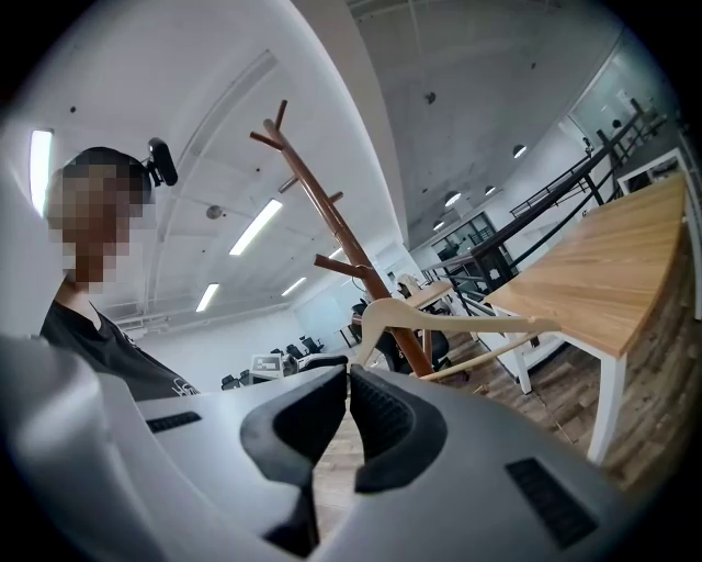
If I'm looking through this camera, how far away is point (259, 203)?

about 265.3 cm

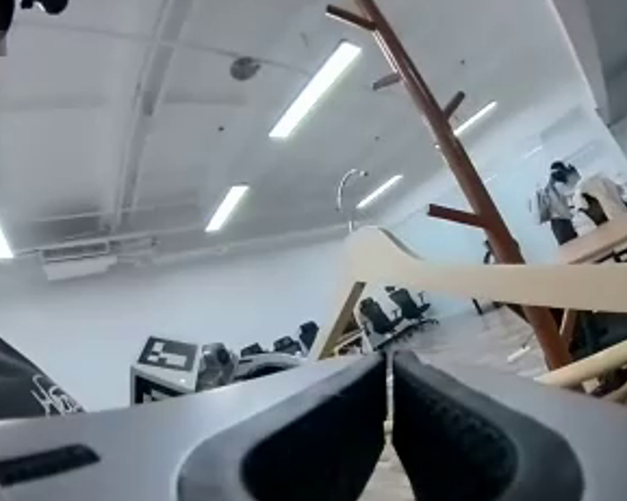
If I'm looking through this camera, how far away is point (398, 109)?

about 450.4 cm

